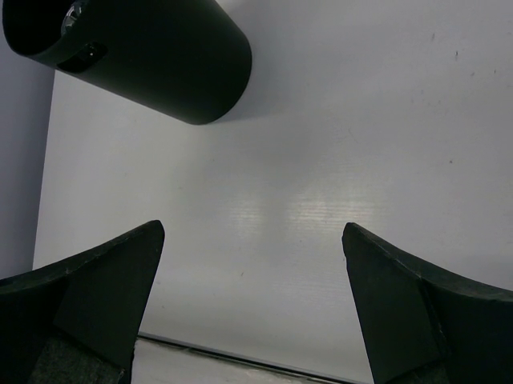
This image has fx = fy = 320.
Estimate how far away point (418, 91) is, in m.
0.363
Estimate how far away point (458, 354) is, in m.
0.061
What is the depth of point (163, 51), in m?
0.344
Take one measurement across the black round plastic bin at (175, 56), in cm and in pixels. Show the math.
True size ≈ 26.8 cm
Opposite edges: (39, 62), (251, 62)
Size in pixels = 251 − 39 = 212 px
